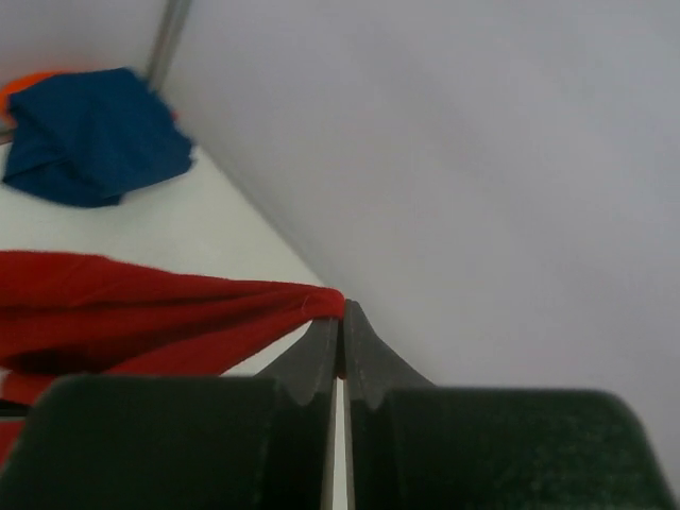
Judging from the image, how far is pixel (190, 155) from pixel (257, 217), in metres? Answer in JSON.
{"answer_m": 0.17}
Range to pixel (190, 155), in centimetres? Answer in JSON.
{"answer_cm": 73}
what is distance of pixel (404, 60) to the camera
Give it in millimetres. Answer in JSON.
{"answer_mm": 583}
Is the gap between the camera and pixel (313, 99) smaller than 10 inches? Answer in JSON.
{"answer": false}
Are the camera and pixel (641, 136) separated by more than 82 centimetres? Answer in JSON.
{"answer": false}
